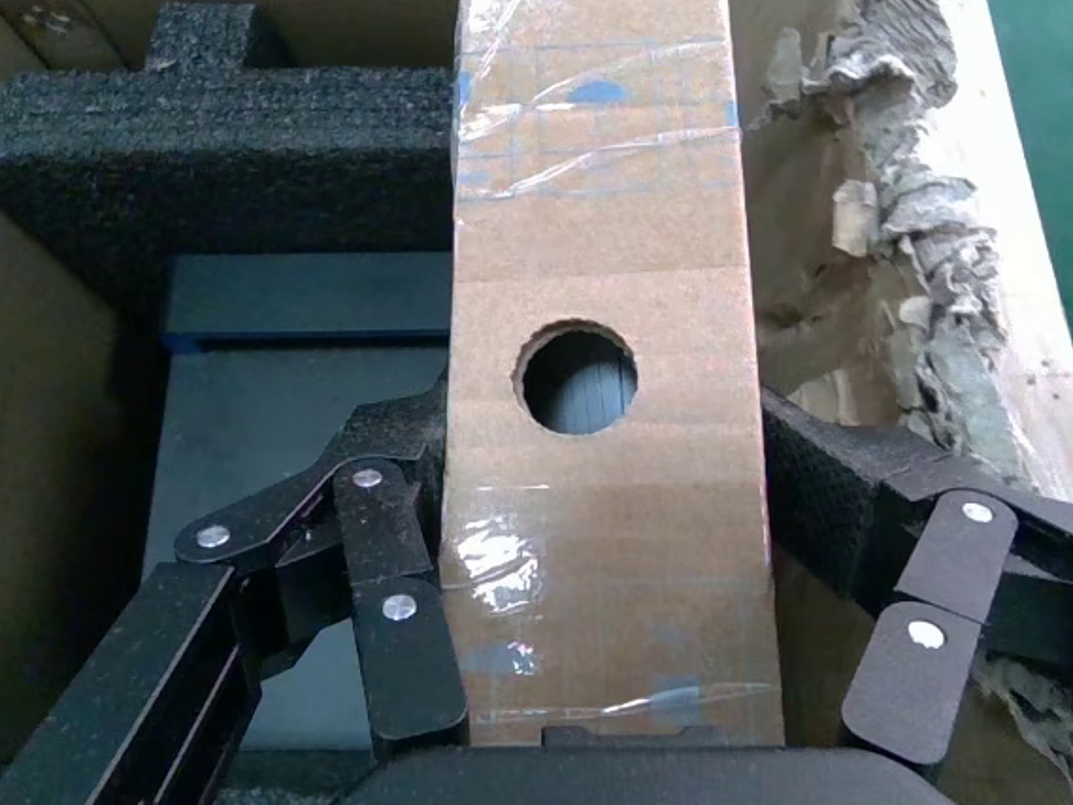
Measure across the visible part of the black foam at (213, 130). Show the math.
Actual size ≈ 11.2 cm
Edges: (178, 2), (247, 253)
Size in the image = √((247 − 178)² + (253 − 2)²) = 260 px
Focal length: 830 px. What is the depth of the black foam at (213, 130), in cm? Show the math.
Distance from the camera = focal length × actual size ÷ size in the image = 830 × 11.2 ÷ 260 = 35.8 cm
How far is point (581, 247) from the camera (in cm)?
13.1
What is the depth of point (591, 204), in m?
0.133
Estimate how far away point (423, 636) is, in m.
0.085
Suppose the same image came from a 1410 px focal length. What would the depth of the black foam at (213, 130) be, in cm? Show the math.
Distance from the camera = focal length × actual size ÷ size in the image = 1410 × 11.2 ÷ 260 = 60.7 cm
